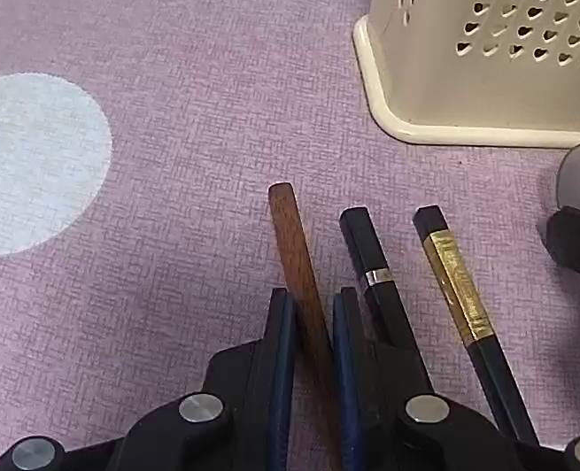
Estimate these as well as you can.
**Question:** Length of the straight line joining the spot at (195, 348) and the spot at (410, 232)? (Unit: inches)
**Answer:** 3 inches

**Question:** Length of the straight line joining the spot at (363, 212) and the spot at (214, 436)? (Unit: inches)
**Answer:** 3 inches

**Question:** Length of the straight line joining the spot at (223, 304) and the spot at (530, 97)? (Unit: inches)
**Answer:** 4 inches

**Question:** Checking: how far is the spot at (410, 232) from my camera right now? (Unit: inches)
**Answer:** 6 inches

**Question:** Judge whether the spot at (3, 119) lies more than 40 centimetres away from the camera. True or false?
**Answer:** false

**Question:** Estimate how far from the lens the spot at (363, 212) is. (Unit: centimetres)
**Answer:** 15 centimetres

